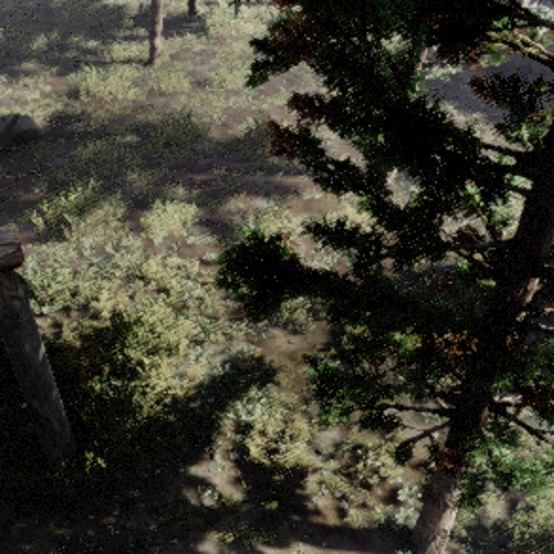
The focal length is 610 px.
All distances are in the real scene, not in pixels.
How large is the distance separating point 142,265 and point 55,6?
2012 centimetres

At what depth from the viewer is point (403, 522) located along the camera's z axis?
757 centimetres

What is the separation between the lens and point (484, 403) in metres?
6.27

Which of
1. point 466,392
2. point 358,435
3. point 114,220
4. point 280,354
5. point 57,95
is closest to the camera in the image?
point 466,392

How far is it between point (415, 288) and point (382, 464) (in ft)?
13.4

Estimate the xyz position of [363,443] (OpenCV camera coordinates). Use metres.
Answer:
(1.21, 2.38, 8.58)

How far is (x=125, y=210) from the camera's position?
13.7 metres

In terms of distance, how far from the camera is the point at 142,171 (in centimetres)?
1513

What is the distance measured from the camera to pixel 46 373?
6.80 m

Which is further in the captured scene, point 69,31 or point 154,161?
point 69,31

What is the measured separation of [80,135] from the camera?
17216mm

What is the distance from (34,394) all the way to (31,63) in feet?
59.0

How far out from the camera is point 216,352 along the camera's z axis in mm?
9997

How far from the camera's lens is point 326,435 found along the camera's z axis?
8.83 metres

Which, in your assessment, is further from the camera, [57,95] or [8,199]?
[57,95]

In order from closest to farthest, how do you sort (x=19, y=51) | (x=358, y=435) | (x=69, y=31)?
(x=358, y=435) → (x=19, y=51) → (x=69, y=31)

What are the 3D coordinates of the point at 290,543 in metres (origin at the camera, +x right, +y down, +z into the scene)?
(0.18, 3.30, 7.14)

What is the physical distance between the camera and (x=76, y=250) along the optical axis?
1231cm

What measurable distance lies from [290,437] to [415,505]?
188 cm

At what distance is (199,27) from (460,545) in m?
22.1

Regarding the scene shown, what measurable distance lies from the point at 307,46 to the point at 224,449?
5574 millimetres

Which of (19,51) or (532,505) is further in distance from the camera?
(19,51)

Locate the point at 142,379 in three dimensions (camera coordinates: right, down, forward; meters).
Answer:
(-2.08, 1.58, 9.07)
